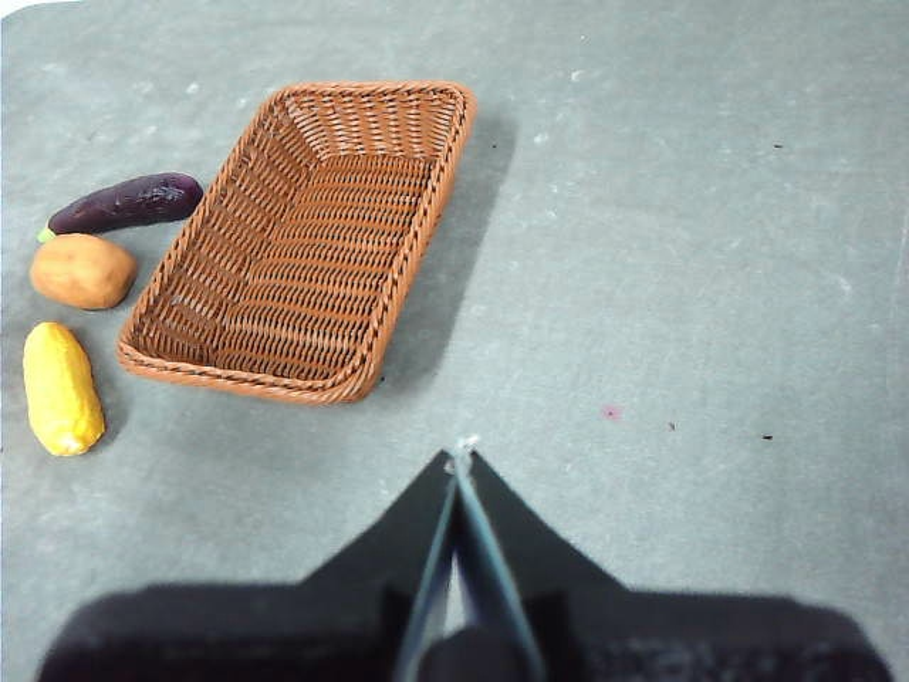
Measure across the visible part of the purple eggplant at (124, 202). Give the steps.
Actual size ≈ 3.9 cm
Edge pixels: (121, 182), (128, 227)
Size in pixels = √((128 − 121)² + (227 − 182)²) = 46 px
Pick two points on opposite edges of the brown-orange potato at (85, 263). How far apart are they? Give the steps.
Actual size ≈ 6.0 cm
Edge pixels: (71, 306), (94, 236)
Size in pixels = √((94 − 71)² + (306 − 236)²) = 74 px
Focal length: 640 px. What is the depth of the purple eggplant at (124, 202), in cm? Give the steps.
Depth = focal length × actual size / size in pixels = 640 × 3.9 / 46 = 54.3 cm
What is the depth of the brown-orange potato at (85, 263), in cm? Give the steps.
Depth = focal length × actual size / size in pixels = 640 × 6.0 / 74 = 51.9 cm
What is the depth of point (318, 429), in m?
0.436
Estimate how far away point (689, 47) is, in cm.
57.0
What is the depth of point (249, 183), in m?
0.521
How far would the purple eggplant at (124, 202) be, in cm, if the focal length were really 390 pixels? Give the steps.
Depth = focal length × actual size / size in pixels = 390 × 3.9 / 46 = 33.1 cm
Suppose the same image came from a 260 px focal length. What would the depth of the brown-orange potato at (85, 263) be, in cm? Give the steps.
Depth = focal length × actual size / size in pixels = 260 × 6.0 / 74 = 21.1 cm
